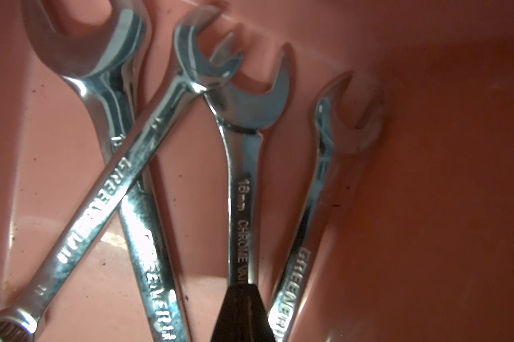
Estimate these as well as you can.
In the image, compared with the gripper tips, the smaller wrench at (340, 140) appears higher.
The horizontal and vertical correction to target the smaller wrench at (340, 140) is 0.040 m to the right and 0.055 m up.
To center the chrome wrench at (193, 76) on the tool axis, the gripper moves 0.017 m to the left and 0.079 m up.
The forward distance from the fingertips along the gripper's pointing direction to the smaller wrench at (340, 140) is 0.027 m.
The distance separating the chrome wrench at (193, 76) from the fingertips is 0.084 m.
